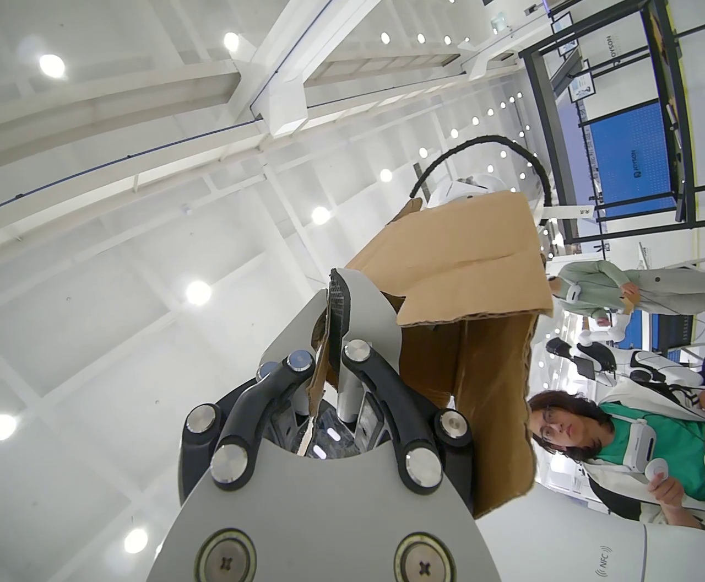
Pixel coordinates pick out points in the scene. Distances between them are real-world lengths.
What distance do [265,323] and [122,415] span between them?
207.2 cm

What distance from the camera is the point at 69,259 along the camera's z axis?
3100 millimetres

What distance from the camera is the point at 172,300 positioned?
358.7 centimetres

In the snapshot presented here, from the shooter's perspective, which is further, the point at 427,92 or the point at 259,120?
the point at 427,92

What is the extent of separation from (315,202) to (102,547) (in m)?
5.569

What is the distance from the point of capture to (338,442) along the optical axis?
57.9cm

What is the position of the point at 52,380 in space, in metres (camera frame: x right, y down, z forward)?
(-3.206, 1.059, 3.043)

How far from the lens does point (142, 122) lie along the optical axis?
3.331m

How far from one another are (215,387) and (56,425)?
5.865 ft

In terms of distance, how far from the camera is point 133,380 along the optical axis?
134.68 inches

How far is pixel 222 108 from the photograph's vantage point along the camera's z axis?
3.780m

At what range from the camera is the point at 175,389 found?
142.32 inches

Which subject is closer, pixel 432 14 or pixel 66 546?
pixel 66 546

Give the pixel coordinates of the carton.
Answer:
(475,265)

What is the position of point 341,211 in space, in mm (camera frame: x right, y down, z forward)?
(194, -1260, 4313)

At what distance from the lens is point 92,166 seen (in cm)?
308.0

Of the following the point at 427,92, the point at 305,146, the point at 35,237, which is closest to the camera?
the point at 35,237

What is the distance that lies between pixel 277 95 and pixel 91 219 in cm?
270.3
